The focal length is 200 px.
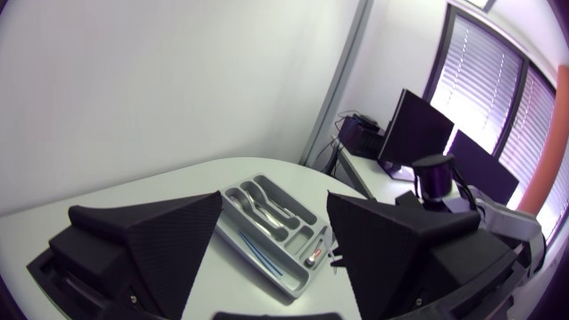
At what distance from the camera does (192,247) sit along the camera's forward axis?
2.92 inches

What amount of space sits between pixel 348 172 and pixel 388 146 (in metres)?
0.297

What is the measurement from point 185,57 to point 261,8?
321 millimetres

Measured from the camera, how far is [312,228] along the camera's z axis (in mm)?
581

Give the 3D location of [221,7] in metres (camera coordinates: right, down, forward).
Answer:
(-0.181, -0.444, 0.450)

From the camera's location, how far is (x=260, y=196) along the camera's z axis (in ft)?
2.145

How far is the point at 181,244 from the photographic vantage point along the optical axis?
2.61 inches

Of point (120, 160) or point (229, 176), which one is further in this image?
point (229, 176)

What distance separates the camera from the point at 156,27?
13.71 inches

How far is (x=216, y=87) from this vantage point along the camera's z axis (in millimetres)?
626

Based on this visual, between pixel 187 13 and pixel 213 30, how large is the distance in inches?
4.33

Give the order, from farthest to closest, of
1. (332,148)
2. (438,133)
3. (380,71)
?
(380,71) → (332,148) → (438,133)

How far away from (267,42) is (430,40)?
189.5 cm

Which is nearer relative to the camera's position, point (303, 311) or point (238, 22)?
point (303, 311)

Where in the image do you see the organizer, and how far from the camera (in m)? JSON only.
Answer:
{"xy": [294, 284], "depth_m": 0.442}

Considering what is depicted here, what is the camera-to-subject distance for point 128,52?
32.8 cm

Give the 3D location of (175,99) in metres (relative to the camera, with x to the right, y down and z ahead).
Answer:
(-0.328, -0.178, 0.528)

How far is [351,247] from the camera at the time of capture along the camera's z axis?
3.05 inches
